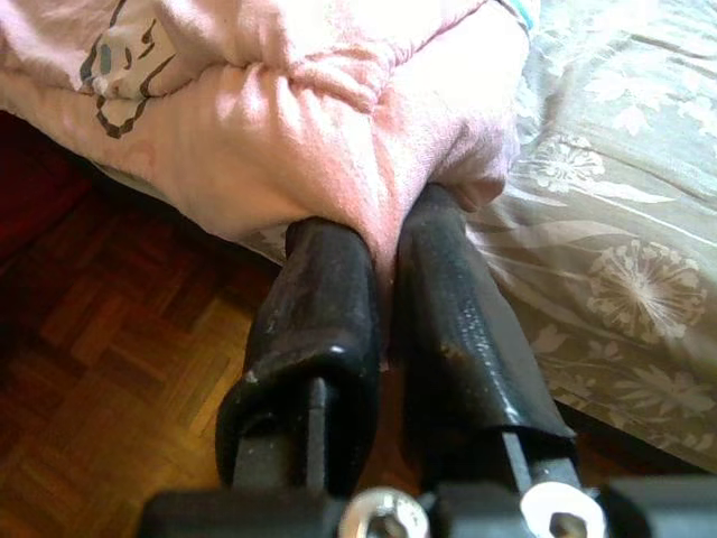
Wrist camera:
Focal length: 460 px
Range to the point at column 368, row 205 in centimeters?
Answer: About 6.7 cm.
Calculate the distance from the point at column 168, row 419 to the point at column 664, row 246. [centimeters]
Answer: About 69.8 cm.
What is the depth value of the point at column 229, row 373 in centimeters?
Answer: About 72.5 cm.
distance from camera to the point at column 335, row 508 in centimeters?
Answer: About 4.9 cm.
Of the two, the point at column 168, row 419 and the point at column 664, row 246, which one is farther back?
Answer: The point at column 168, row 419.
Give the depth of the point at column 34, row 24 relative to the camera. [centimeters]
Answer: About 39.7 cm.
